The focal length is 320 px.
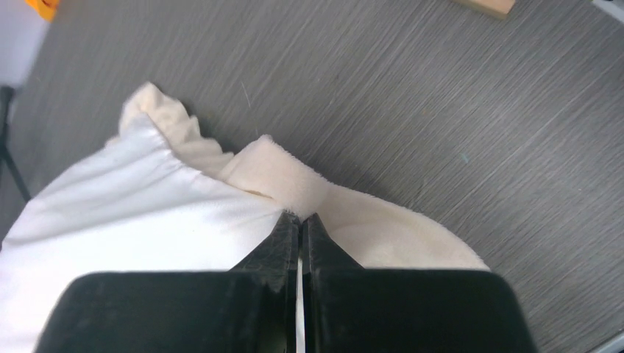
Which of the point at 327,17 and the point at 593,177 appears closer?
the point at 593,177

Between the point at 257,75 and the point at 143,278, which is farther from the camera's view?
the point at 257,75

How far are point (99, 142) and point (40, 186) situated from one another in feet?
0.490

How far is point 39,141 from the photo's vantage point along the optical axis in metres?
0.475

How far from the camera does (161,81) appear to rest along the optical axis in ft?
1.258

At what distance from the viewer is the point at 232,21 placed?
13.49 inches

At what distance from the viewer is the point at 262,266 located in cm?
8.3

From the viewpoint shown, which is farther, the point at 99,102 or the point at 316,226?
the point at 99,102

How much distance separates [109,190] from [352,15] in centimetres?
28.2

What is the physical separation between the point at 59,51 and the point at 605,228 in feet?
2.138

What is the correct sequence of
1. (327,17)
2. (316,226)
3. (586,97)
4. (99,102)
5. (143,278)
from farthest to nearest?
(99,102), (327,17), (586,97), (316,226), (143,278)

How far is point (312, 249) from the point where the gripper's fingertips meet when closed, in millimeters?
54

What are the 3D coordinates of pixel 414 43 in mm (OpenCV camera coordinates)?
(95, -122, 282)

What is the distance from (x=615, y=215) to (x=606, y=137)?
0.203 ft

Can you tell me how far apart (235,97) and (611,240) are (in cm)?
36.2

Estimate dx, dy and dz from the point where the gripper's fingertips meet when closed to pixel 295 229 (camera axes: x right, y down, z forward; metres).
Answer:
(-0.002, 0.000, -0.034)

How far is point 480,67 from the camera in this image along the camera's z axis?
266 mm

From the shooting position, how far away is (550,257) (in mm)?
263

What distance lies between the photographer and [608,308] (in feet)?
0.829

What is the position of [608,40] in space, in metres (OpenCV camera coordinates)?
(0.225, -0.105, 0.236)

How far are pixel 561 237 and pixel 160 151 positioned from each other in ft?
1.175

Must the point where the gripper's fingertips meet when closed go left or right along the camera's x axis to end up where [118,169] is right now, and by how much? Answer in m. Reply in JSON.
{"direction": "left", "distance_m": 0.182}

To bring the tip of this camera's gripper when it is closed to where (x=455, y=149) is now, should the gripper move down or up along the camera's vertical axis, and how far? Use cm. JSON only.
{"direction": "up", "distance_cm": 4.5}

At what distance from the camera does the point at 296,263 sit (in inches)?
3.47

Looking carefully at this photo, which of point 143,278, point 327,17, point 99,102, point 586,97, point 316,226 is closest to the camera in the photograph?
point 143,278

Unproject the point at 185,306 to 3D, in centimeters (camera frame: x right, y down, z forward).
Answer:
(-1.2, 1.3, 3.2)

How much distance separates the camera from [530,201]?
26.4 centimetres
